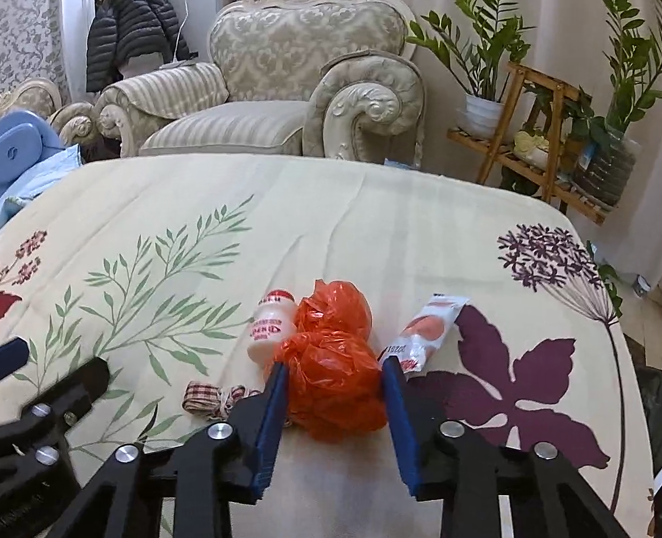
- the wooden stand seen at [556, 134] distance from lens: 615 millimeters
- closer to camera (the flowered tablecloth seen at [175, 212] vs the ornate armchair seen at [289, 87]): The flowered tablecloth
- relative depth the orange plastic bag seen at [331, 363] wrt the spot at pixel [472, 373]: -41 millimeters
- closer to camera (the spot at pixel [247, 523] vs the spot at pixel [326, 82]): The spot at pixel [247, 523]
